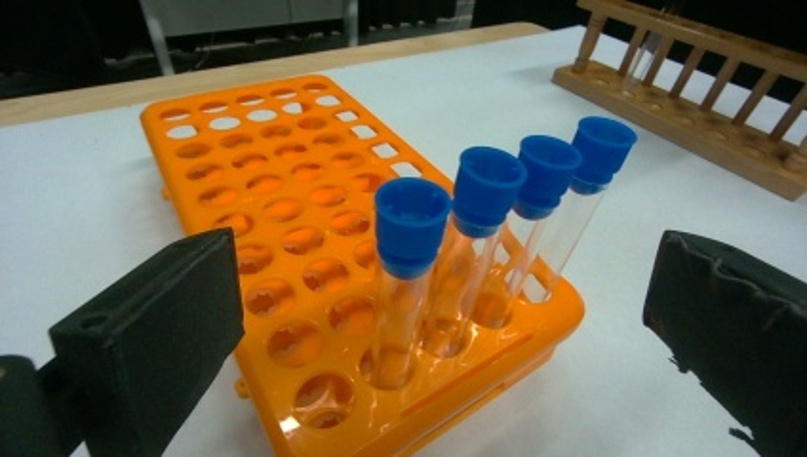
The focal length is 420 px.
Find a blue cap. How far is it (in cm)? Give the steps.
Pixel: (413, 202)
Edges: (413, 178), (413, 277)
Size in pixels = 277 − 178 = 99 px
Actual size ≈ 2.2 cm
Depth = focal length × actual size ÷ size in pixels = 420 × 2.2 ÷ 99 = 9.3 cm
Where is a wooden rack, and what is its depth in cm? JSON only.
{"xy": [752, 151], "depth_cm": 34.1}
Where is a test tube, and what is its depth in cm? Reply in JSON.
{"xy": [467, 273], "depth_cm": 11.7}
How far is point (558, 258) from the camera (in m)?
0.146
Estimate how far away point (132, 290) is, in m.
0.062
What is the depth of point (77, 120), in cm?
31.7
